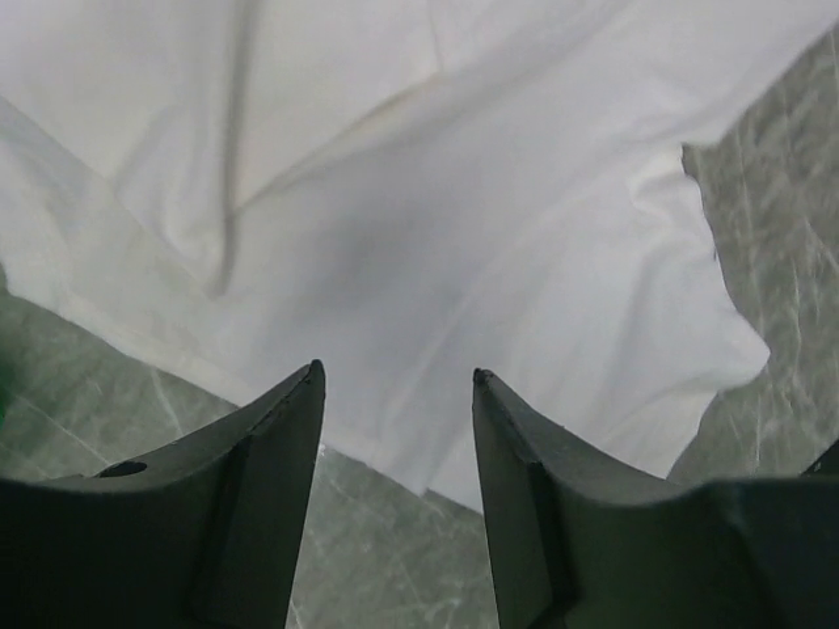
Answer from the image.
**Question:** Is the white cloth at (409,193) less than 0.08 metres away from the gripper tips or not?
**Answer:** No

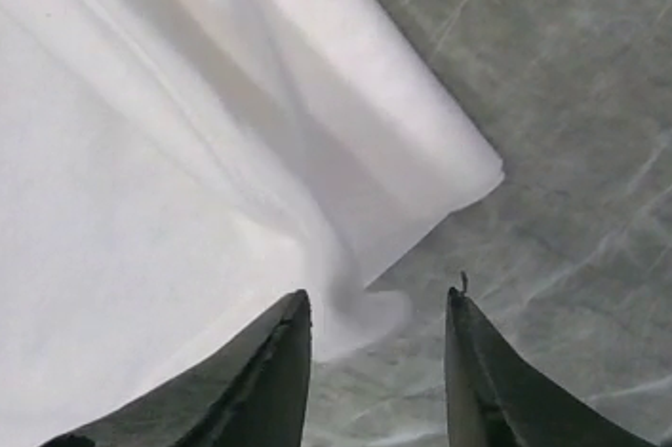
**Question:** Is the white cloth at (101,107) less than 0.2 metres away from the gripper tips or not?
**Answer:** Yes

